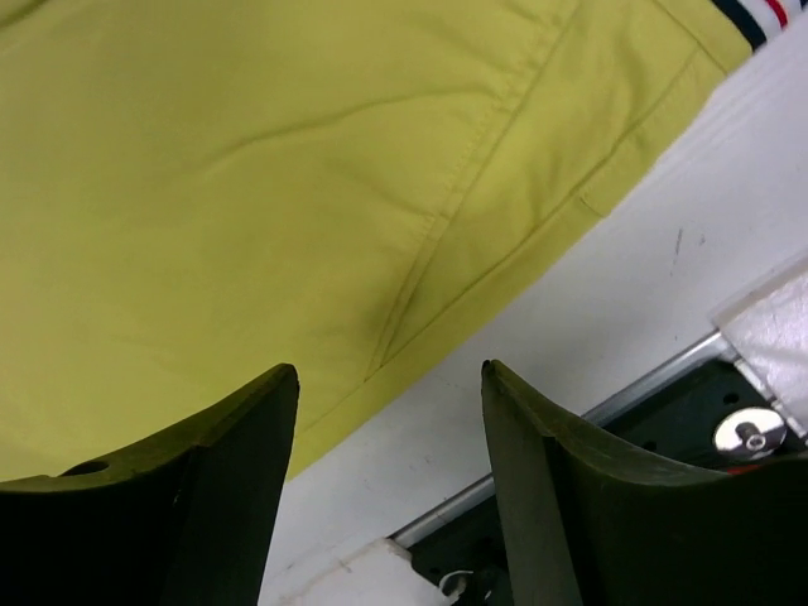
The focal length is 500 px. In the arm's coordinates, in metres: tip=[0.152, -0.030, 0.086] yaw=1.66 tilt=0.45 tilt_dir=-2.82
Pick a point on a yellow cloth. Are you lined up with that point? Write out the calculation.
Yellow cloth: at (248, 186)
Spot straight below the gripper: (410, 290)
Gap right in the picture ≈ -0.061 m
Gap up in the picture ≈ 0.043 m
Picture right, in the arm's axes = (cos(yaw), sin(yaw)) = (cos(1.66), sin(1.66)) = (-0.089, 0.996)
Picture up, in the arm's axes = (-sin(yaw), cos(yaw)) = (-0.996, -0.089)
Move = gap right · picture right + gap up · picture up = -0.061 · (-0.089, 0.996) + 0.043 · (-0.996, -0.089) = (-0.037, -0.065) m
Goal = tip + move = (0.152, -0.030) + (-0.037, -0.065) = (0.115, -0.095) m
Distance to move = √((-0.037)² + (-0.065)²) = 0.075 m
Lined up (within 0.02 m)? 0.075 ≥ 0.02, so no
